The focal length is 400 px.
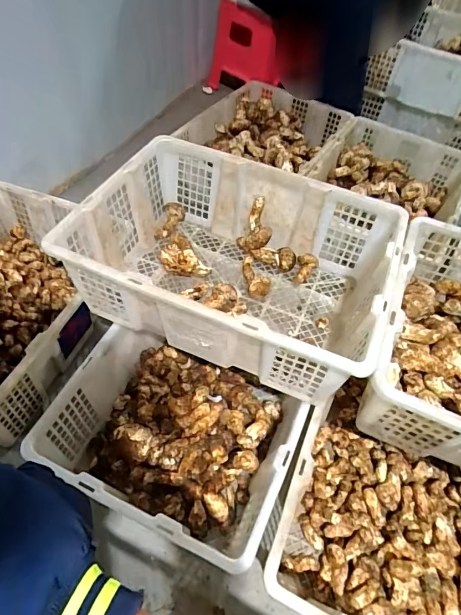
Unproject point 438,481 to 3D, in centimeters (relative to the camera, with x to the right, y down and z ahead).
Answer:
(36.4, 30.6, 70.4)

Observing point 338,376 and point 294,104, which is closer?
point 338,376

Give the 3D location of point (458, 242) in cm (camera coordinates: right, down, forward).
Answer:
(39.4, -11.2, 69.4)

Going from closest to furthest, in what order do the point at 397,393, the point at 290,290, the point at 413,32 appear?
1. the point at 397,393
2. the point at 290,290
3. the point at 413,32

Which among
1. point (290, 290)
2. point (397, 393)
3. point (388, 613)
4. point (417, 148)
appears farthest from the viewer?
point (417, 148)

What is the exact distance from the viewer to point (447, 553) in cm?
63.0

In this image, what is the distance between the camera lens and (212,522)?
2.181ft

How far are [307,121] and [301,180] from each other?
0.697m

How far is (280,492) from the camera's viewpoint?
583mm

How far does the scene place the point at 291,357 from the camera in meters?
0.545

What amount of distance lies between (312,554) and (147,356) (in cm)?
45.9

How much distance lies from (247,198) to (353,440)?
1.664 ft

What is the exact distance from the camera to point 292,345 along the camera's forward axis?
0.507 metres

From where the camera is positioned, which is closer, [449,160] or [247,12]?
[449,160]

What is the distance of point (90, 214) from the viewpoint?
2.063 ft

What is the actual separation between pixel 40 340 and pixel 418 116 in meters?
1.343

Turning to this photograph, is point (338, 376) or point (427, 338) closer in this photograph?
point (338, 376)

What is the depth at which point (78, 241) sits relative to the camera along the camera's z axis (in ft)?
2.044

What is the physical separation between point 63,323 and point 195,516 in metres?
0.398

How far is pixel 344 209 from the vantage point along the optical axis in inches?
28.68

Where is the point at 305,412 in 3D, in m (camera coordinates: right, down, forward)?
(0.118, 0.165, 0.632)

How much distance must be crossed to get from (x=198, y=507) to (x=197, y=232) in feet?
1.741

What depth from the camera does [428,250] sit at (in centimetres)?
71.7
